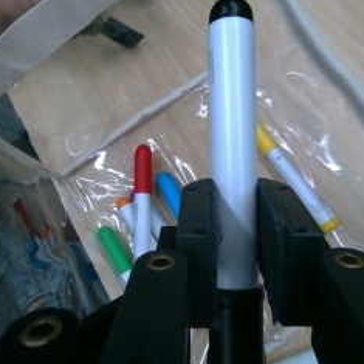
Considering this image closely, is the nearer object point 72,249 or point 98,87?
point 72,249

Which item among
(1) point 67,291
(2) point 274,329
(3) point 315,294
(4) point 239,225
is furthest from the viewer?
(1) point 67,291

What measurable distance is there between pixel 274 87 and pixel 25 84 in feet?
0.866

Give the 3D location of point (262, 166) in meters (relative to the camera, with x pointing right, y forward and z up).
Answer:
(0.078, 0.319, 0.015)

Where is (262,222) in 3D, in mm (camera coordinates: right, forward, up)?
(25, 101, -12)

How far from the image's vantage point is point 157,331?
5.4 cm

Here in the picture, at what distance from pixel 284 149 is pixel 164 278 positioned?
10.91 inches

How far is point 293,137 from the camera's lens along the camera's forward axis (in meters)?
0.322

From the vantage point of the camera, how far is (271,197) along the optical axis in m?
0.094

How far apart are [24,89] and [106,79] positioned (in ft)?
0.292

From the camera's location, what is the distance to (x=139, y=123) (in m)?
0.343

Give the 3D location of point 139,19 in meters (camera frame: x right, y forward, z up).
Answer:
(-0.046, 0.377, 0.181)

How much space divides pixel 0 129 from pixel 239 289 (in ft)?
1.124

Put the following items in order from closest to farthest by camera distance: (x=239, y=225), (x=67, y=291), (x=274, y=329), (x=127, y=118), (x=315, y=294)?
(x=315, y=294) → (x=239, y=225) → (x=274, y=329) → (x=67, y=291) → (x=127, y=118)

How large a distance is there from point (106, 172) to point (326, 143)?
21.6 centimetres

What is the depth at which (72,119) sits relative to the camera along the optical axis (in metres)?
0.355

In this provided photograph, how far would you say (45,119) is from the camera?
358 mm

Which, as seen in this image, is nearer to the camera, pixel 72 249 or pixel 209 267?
pixel 209 267

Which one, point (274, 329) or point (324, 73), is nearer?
point (274, 329)

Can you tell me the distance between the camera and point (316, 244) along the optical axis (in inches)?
2.96

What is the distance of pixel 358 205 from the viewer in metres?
0.299

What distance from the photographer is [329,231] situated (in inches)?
11.35
